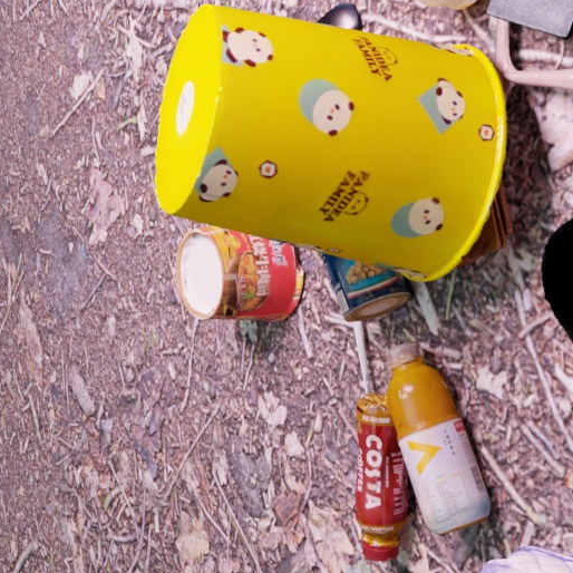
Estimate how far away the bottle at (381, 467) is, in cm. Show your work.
Opposite edges: (382, 396), (379, 561)
Real span ≈ 17.7 cm
Apparent span = √((382 - 379)² + (561 - 396)²) = 165 px
Focal length ≈ 1020 px
Depth = focal length · real span / apparent span = 1020 · 17.7 / 165 = 109.4 cm
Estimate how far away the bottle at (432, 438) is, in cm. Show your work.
Opposite edges: (400, 344), (461, 528)
Real span ≈ 19.4 cm
Apparent span = √((461 - 400)² + (528 - 344)²) = 194 px
Depth = focal length · real span / apparent span = 1020 · 19.4 / 194 = 102.0 cm
